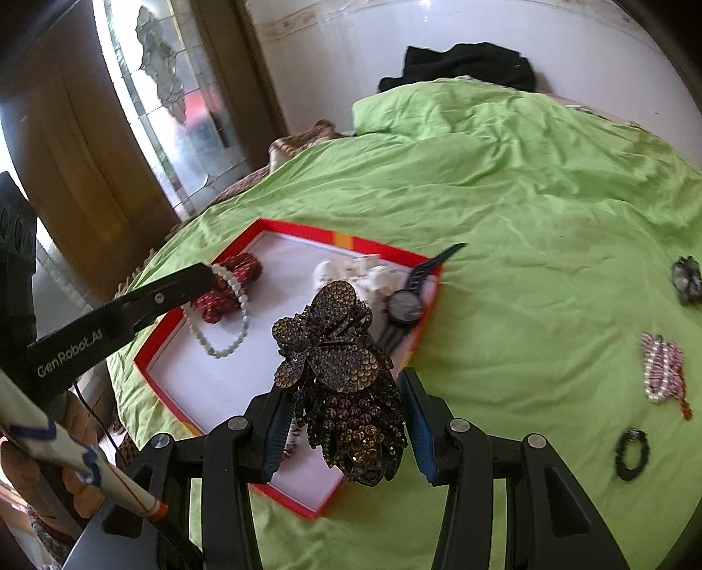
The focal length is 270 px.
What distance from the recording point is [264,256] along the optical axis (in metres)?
0.348

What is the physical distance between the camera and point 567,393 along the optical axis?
0.560 feet

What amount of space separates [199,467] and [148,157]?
97.9 centimetres

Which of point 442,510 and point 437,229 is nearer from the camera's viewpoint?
point 442,510

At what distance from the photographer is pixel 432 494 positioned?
15.3cm

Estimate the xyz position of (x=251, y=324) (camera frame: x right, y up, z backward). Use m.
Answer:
(-0.102, -0.023, -0.275)

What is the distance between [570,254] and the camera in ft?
0.865

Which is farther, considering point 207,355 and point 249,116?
point 249,116

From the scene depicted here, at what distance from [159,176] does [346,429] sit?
989 millimetres

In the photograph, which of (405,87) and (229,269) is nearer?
(229,269)

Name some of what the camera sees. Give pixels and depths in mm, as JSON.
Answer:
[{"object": "rhinestone butterfly clip", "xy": [338, 373], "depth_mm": 94}]

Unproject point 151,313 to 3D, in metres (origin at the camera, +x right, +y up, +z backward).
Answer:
(-0.086, -0.005, -0.096)

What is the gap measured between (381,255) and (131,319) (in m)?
0.260

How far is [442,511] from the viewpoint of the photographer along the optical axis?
0.141 m

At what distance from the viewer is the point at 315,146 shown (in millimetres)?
527

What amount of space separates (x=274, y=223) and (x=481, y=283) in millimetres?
277

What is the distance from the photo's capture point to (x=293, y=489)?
0.170m

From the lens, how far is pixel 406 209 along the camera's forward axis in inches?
14.89
